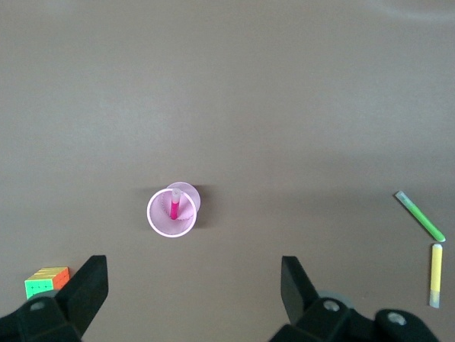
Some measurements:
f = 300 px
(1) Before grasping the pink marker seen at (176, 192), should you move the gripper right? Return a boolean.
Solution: false
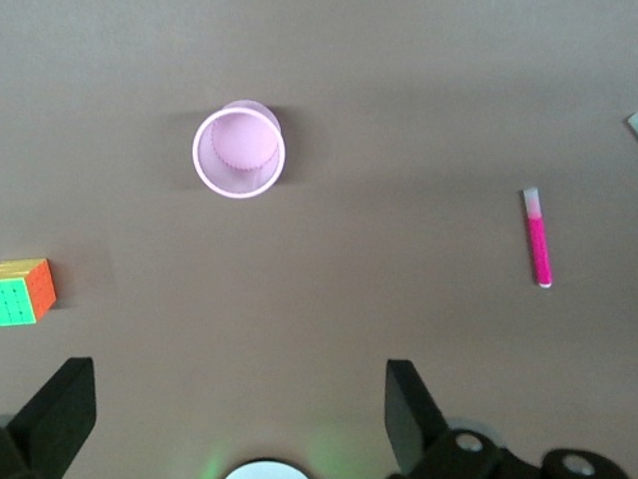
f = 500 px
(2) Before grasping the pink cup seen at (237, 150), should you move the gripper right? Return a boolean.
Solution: false
